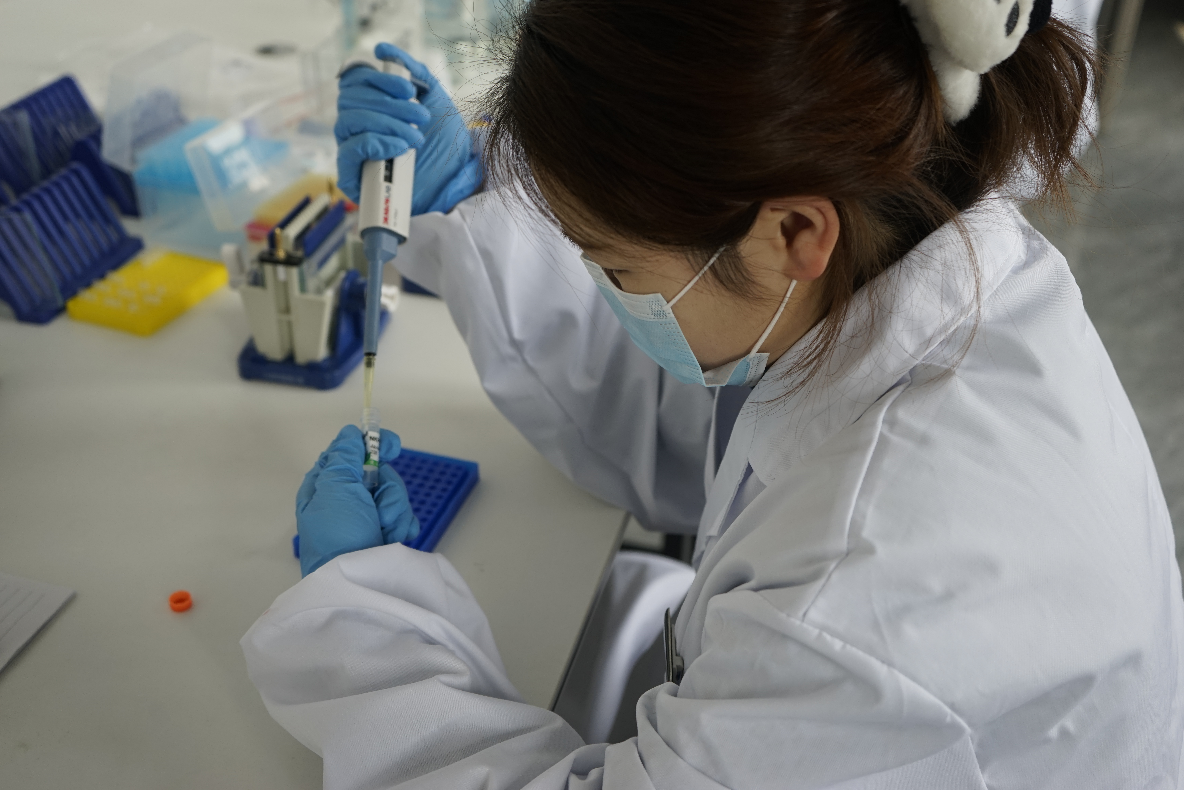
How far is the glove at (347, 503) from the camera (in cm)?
76.5
